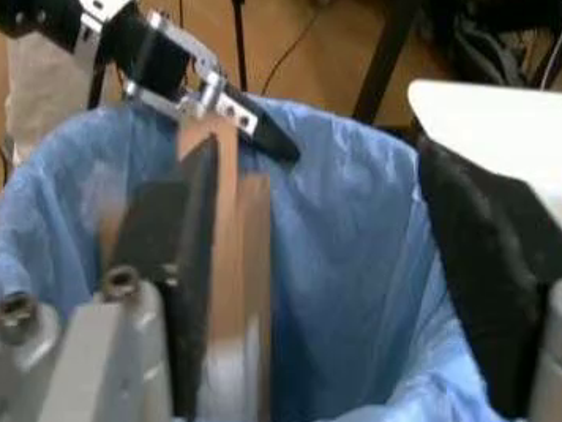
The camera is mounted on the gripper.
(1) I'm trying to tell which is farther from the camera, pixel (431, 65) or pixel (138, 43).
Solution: pixel (431, 65)
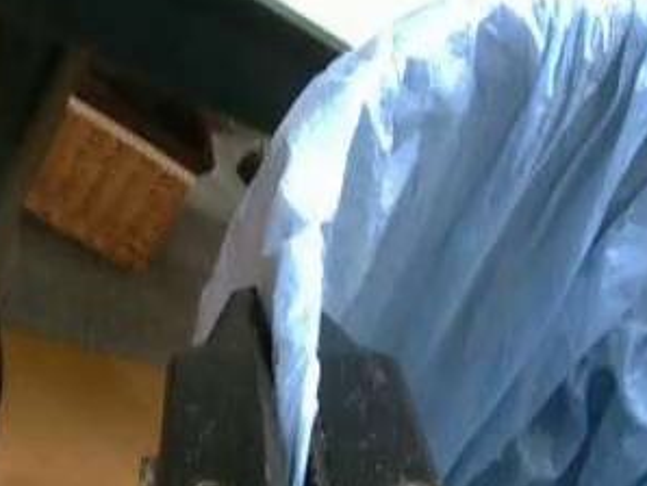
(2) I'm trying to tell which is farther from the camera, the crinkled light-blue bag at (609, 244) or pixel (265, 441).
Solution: crinkled light-blue bag at (609, 244)
